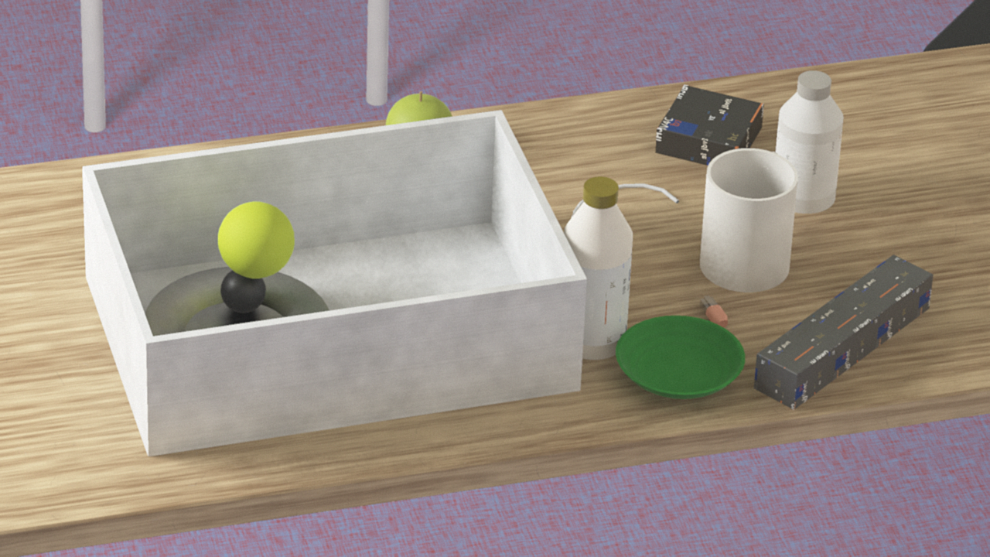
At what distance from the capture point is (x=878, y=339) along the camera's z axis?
11.912 ft

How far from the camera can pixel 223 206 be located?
367.0 centimetres

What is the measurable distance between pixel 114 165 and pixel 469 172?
0.33m

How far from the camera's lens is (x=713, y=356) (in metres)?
3.61

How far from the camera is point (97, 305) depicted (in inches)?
143.23

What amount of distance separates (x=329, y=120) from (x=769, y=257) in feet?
6.27

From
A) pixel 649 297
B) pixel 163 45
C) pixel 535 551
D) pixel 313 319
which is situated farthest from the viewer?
pixel 163 45

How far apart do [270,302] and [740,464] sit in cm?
142.4

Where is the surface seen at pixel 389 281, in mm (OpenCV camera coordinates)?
(-94, 2, 3687)

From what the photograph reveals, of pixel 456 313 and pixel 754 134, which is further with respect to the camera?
pixel 754 134

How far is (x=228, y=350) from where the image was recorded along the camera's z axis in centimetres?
344.0

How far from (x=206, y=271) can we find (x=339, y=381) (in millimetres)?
230

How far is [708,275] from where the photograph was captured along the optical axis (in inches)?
145.96

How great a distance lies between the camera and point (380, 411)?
138.77 inches

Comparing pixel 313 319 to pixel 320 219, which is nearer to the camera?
pixel 313 319

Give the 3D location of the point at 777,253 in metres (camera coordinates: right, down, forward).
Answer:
(0.251, -0.022, 3.682)

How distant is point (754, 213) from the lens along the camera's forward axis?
364.5 cm

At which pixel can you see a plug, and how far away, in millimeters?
[714,311], 3653 millimeters
